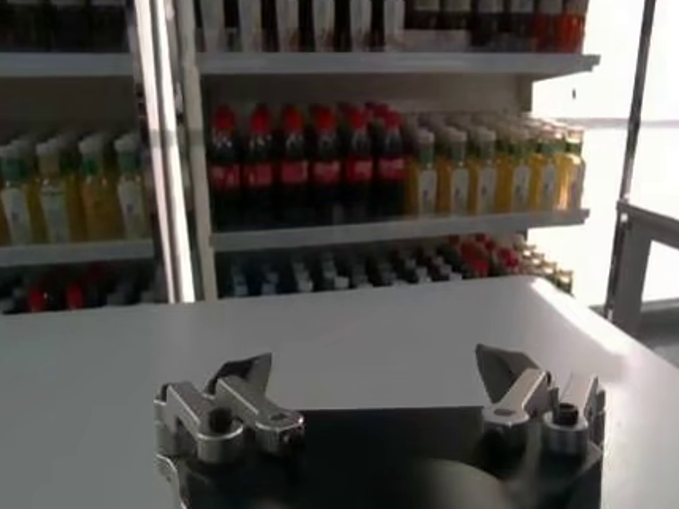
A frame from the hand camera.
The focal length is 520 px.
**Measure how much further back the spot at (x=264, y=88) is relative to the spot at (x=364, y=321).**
About 32.5 inches.

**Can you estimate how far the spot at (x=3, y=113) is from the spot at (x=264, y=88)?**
I'd say 25.1 inches.

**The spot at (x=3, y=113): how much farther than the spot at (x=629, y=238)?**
9.4 inches farther.

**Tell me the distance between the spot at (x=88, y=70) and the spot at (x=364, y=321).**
Around 31.2 inches.

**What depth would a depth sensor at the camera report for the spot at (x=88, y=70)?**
Roughly 39.1 inches.

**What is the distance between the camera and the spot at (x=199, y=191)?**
The depth is 41.9 inches.

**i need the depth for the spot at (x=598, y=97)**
The depth is 67.9 inches.

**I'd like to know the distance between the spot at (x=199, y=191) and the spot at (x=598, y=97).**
They're about 55.4 inches apart.

